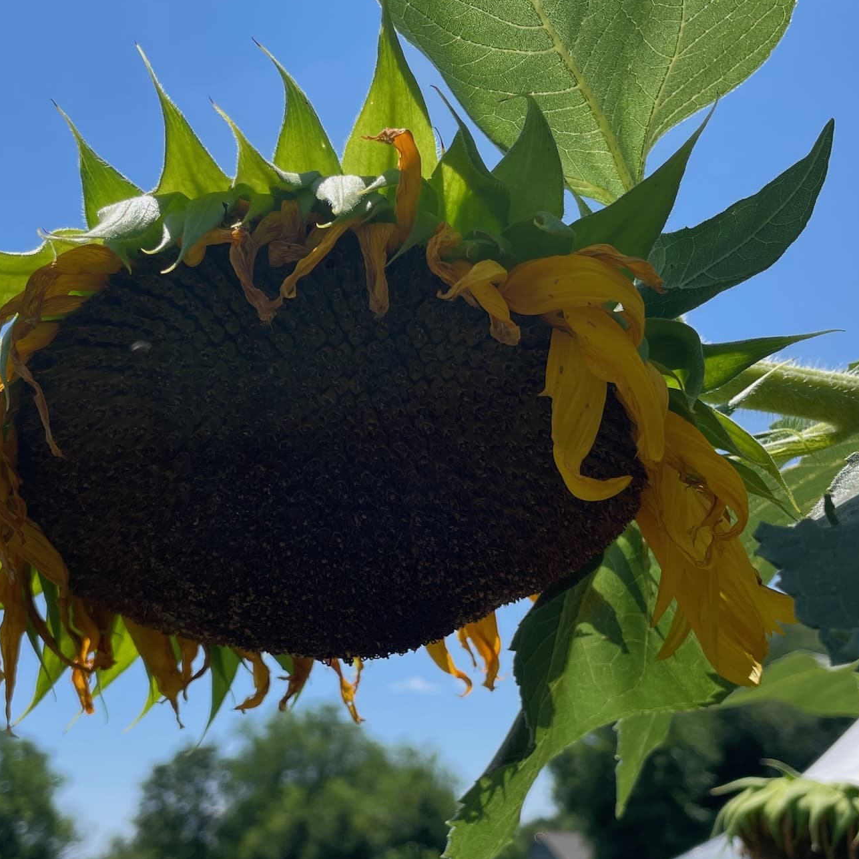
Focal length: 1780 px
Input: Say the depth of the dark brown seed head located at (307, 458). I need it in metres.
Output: 0.566 metres
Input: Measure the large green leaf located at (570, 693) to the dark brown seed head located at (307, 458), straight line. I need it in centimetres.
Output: 11.9 centimetres
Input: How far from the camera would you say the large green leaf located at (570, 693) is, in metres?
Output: 0.594 metres
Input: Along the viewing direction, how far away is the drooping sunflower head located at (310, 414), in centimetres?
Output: 55.3 centimetres
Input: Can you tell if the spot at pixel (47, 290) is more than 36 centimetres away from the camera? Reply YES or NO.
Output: YES
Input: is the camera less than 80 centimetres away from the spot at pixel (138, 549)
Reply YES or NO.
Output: YES
